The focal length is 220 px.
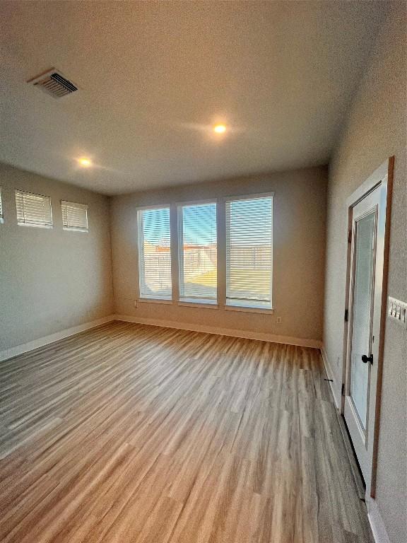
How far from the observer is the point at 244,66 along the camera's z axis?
1609 mm

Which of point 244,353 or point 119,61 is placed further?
point 244,353

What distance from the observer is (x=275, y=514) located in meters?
1.28

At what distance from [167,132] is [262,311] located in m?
3.07

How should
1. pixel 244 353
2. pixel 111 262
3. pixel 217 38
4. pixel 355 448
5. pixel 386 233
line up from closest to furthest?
pixel 386 233
pixel 217 38
pixel 355 448
pixel 244 353
pixel 111 262

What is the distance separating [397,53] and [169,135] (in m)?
2.04

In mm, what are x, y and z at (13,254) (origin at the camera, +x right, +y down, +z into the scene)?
(-2999, -273, 3459)

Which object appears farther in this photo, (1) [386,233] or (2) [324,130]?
(2) [324,130]

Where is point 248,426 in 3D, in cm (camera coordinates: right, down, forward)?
(40, 140, 198)

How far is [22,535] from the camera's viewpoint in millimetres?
1203

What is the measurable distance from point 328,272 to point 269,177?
1869 millimetres

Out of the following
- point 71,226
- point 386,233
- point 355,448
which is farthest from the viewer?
point 71,226

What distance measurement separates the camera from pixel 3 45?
1.45 m

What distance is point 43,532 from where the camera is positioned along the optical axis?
121 cm

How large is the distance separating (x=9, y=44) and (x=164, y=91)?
1.04m

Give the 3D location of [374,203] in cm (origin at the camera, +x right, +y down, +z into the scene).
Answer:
(113, -45, 145)

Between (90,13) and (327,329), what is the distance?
383 cm

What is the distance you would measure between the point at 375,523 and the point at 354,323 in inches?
49.2

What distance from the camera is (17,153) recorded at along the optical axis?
2963mm

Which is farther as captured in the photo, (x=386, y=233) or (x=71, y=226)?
(x=71, y=226)

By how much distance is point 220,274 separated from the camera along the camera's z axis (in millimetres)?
4234

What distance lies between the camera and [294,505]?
4.38 ft

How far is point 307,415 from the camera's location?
2.11 metres
